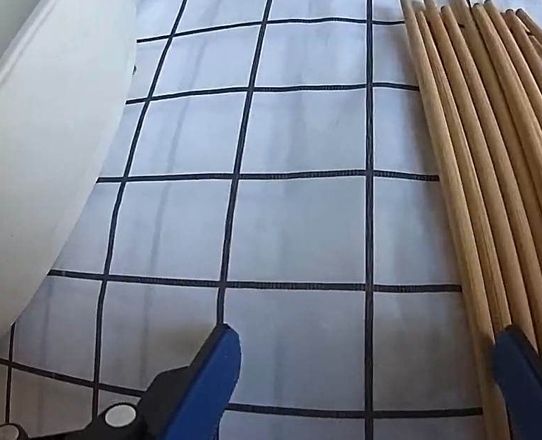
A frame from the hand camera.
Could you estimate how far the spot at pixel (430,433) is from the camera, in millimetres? 108 millimetres
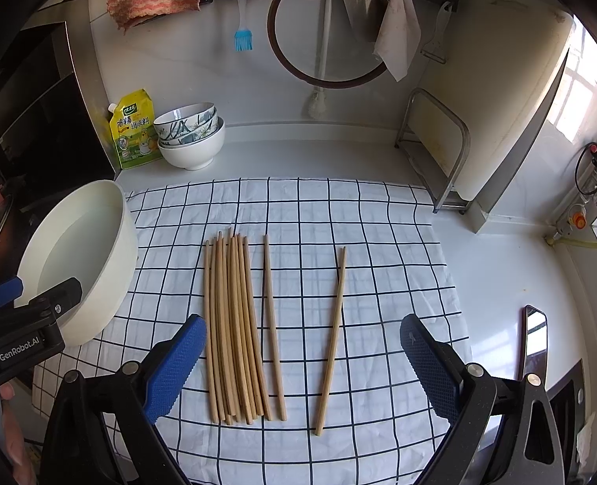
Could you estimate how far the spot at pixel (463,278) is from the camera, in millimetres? 298 millimetres
